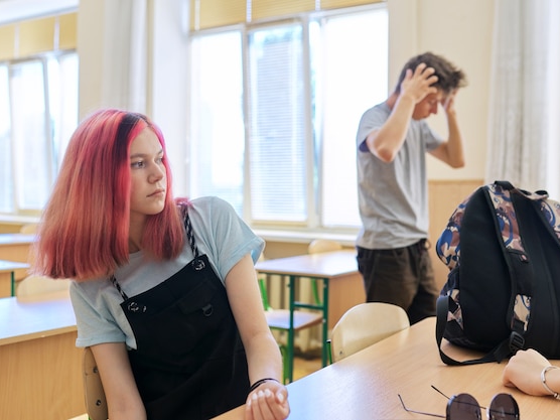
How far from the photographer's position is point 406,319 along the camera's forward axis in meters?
1.88

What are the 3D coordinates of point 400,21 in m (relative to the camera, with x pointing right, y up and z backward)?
(0.79, 1.24, -4.12)

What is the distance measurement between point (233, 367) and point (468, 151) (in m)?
2.94

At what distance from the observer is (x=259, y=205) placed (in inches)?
204

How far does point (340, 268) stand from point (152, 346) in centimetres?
211

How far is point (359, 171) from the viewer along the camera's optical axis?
2510 mm

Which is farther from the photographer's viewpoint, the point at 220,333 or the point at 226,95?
the point at 226,95

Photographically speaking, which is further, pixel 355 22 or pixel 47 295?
pixel 355 22

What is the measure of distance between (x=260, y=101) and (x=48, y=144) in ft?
9.49

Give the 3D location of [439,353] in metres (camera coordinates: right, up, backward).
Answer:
(0.37, -0.33, -1.43)

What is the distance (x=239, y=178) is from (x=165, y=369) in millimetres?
3929

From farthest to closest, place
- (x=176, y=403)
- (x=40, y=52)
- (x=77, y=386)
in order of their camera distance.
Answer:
1. (x=40, y=52)
2. (x=77, y=386)
3. (x=176, y=403)

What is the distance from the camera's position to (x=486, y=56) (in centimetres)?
388

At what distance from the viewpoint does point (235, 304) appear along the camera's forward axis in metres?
1.37

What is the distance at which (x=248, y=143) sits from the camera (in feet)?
16.9

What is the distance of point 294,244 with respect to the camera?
4.81m

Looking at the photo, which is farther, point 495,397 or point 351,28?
point 351,28

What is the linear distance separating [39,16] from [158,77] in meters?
2.45

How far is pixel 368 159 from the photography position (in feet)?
8.00

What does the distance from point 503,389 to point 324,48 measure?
12.7 feet

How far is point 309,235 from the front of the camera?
4705 mm

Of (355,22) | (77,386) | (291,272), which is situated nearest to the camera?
(77,386)

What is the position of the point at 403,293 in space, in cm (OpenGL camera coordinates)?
(45, -31, -231)
